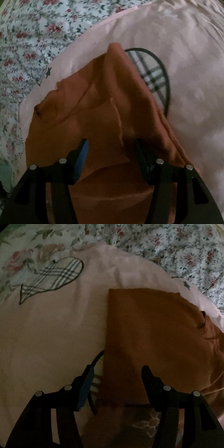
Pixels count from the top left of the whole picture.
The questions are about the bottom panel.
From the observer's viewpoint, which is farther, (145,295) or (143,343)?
(145,295)

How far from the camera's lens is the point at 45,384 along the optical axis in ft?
0.391

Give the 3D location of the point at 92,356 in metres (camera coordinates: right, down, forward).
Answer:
(-0.029, 0.031, 0.157)

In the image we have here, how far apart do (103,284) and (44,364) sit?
0.640 feet

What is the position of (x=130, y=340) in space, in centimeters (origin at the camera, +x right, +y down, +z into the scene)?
(2.9, 0.7, 16.3)

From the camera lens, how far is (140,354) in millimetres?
158

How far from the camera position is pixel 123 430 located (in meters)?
0.103

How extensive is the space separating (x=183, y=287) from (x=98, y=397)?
0.391m

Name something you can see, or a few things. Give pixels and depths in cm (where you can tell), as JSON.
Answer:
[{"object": "orange-brown garment", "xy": [154, 336]}, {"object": "floral bedcover", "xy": [197, 254]}, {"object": "pink sheet", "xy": [42, 336], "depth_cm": 15.0}]

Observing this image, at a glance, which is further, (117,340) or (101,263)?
(101,263)

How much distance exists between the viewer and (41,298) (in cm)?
18.0

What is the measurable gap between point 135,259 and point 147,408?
0.401 meters

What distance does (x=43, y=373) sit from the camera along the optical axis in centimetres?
12.6

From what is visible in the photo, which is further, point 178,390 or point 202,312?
point 202,312

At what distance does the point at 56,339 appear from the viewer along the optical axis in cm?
15.5

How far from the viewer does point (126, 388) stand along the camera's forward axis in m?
0.133

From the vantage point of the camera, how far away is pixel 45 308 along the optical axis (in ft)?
0.565
